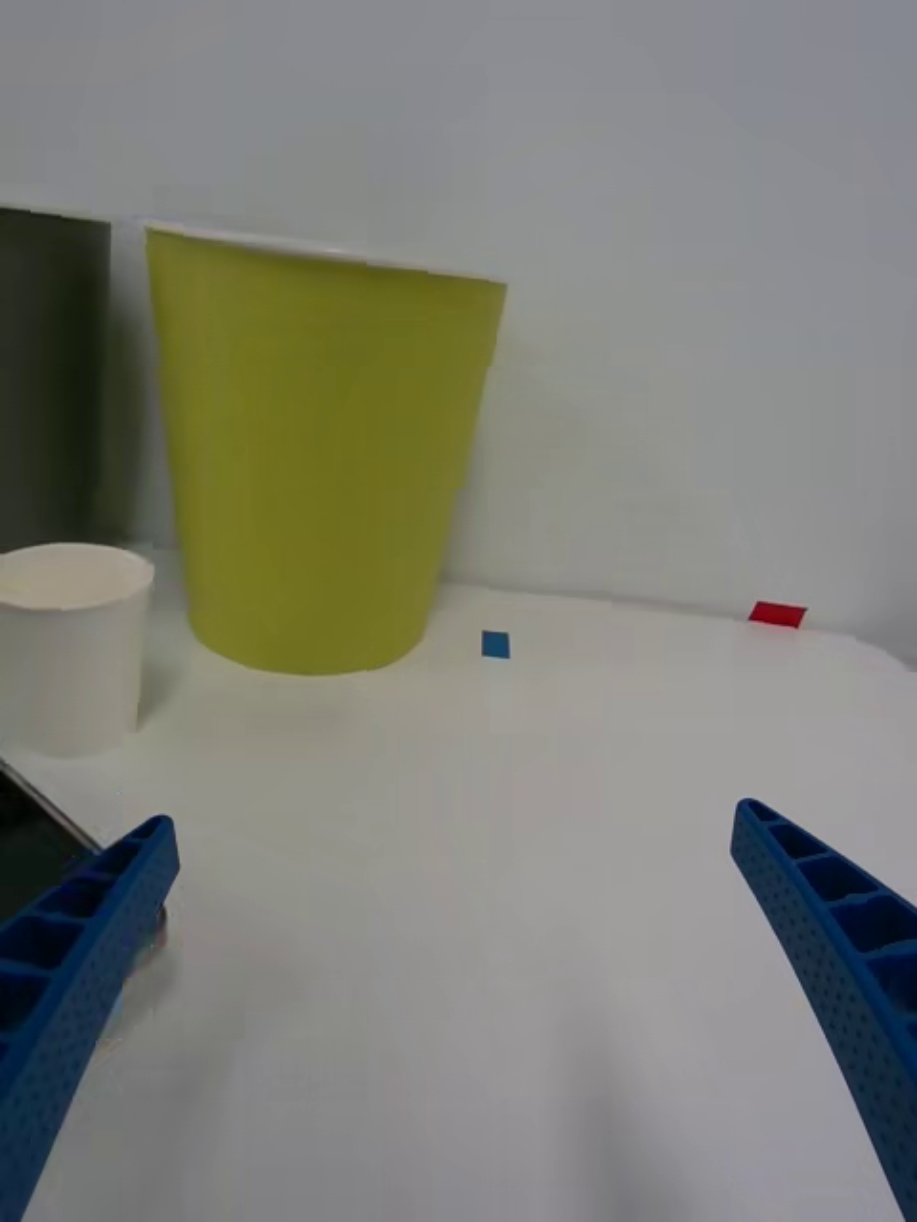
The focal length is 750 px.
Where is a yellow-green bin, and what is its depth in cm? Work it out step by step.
Position in the image: (314, 468)
Endpoints: (166, 442), (459, 488)
Size in the image = sqrt((459 - 166)**2 + (488 - 442)**2) = 297 px
Physical size ~ 16.6 cm
Depth = focal length * physical size / size in the image = 750 * 16.6 / 297 = 41.9 cm
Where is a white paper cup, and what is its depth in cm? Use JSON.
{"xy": [69, 642], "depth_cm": 31.1}
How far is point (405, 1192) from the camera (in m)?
0.20
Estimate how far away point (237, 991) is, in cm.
24.8
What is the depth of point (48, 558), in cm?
35.1
